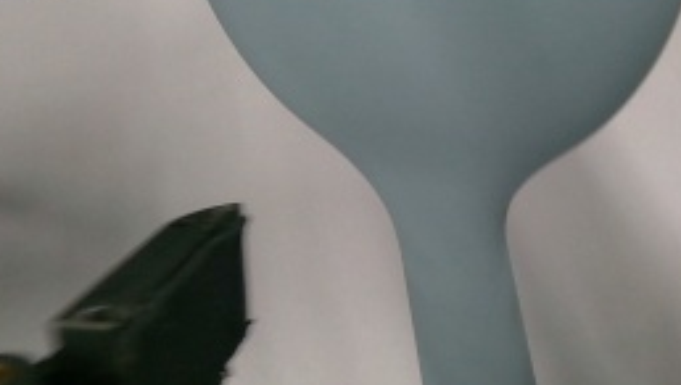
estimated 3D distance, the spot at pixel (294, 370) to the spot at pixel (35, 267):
136 mm.
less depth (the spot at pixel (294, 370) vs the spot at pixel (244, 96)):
The spot at pixel (294, 370).
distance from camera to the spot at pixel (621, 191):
282 mm.
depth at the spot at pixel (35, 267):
289 mm.
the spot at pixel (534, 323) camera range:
249 mm.
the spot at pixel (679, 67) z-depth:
325 mm.
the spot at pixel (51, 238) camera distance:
297 mm.
